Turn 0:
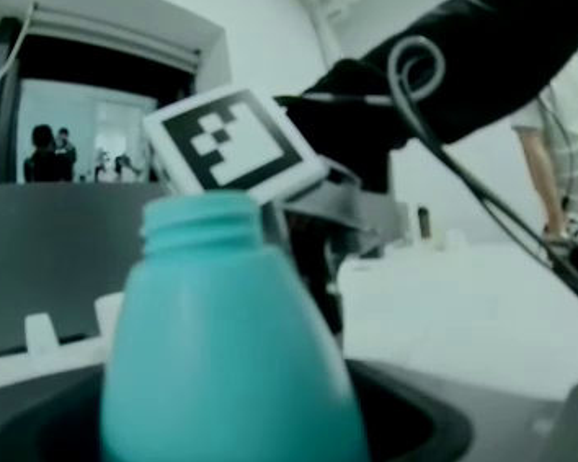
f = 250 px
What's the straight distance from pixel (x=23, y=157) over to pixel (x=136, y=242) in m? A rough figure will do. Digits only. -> 0.84
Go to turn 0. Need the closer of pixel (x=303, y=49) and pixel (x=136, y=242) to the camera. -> pixel (x=136, y=242)
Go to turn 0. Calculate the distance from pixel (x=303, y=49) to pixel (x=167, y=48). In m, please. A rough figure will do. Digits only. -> 0.97
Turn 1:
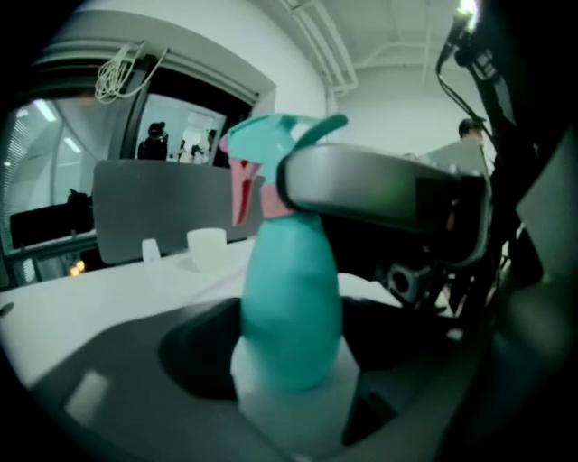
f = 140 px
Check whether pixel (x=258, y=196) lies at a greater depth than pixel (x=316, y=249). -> yes
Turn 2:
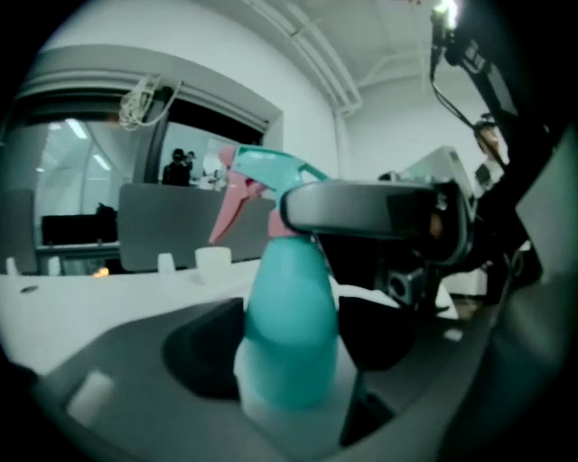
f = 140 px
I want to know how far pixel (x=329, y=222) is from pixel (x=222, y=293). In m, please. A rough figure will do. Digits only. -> 0.27
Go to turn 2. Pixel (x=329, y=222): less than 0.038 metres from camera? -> no
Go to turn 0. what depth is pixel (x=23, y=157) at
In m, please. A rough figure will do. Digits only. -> 0.59
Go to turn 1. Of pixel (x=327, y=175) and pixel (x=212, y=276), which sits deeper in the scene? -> pixel (x=212, y=276)
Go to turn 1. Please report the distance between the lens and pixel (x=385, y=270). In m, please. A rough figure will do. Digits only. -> 0.13
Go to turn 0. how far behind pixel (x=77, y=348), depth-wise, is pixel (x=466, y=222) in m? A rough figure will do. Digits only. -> 1.30
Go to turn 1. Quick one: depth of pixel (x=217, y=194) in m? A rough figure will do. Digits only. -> 0.37
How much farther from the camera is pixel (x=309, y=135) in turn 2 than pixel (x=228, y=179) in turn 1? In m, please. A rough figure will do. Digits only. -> 0.71
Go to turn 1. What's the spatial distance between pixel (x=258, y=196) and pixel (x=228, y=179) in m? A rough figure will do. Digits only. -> 0.14
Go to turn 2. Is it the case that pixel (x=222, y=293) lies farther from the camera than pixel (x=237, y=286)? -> no
